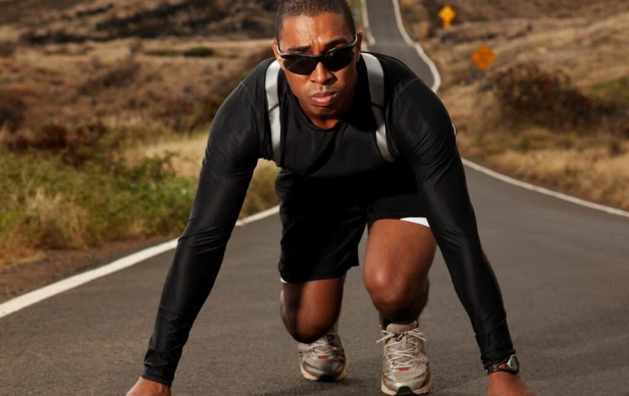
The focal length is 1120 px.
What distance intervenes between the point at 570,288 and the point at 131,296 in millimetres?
3241

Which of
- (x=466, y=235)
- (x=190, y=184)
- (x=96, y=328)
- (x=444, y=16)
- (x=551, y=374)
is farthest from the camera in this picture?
(x=444, y=16)

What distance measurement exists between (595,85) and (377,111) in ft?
139

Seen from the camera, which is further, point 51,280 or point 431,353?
point 51,280

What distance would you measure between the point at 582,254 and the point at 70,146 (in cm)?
881

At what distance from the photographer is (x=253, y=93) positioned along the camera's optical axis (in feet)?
13.3

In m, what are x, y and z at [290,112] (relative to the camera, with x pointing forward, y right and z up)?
(4.05, -0.09, 0.31)

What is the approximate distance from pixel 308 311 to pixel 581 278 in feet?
14.5

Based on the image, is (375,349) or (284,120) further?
(375,349)

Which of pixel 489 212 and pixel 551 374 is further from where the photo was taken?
pixel 489 212

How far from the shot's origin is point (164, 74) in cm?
5906

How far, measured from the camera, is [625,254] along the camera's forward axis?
35.7ft

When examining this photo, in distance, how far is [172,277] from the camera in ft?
12.9

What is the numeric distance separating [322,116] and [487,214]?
11.0m

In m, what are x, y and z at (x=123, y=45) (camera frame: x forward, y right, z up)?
(76.81, -13.10, 10.44)

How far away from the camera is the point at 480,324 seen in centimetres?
373

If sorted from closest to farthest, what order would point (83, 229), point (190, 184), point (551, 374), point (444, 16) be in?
1. point (551, 374)
2. point (83, 229)
3. point (190, 184)
4. point (444, 16)

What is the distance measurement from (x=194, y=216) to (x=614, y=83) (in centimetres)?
4280

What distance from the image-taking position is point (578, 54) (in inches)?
2276

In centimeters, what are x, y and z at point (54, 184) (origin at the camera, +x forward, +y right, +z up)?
(1175, -273, 15)

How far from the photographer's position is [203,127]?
28.1 meters

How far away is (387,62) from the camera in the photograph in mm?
4219

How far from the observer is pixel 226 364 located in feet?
18.1
